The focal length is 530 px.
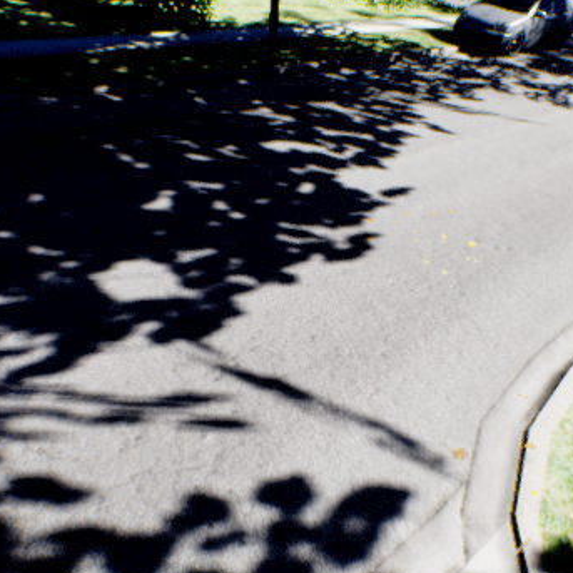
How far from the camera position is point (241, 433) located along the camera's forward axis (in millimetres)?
4108

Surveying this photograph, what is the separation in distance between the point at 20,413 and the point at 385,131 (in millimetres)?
8094

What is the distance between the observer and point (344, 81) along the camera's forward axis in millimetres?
12535

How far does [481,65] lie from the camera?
604 inches

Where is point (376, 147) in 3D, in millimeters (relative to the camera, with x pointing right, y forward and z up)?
(1568, 9400, 2329)

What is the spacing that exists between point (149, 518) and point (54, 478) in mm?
748

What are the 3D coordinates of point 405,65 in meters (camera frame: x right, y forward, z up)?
(3.10, 14.32, 5.60)

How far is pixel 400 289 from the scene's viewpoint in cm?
598

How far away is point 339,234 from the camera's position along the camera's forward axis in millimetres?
6843

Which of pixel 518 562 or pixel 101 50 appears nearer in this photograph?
pixel 518 562

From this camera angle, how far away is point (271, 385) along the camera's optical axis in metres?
4.56

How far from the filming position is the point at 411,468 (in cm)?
397

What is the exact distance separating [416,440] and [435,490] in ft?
1.54

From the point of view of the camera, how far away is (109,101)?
385 inches

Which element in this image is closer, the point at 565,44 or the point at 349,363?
the point at 349,363

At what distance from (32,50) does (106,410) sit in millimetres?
9626

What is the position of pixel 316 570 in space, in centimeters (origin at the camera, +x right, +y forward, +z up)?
(19, 326, -183)

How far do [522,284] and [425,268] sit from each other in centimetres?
119

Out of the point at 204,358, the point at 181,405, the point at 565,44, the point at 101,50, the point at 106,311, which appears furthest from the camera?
the point at 565,44

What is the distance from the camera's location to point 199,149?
8524 millimetres

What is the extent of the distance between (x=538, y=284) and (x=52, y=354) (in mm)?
5382

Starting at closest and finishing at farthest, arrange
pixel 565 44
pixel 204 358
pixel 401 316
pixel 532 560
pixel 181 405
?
pixel 532 560
pixel 181 405
pixel 204 358
pixel 401 316
pixel 565 44

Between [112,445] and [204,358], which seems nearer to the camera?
[112,445]
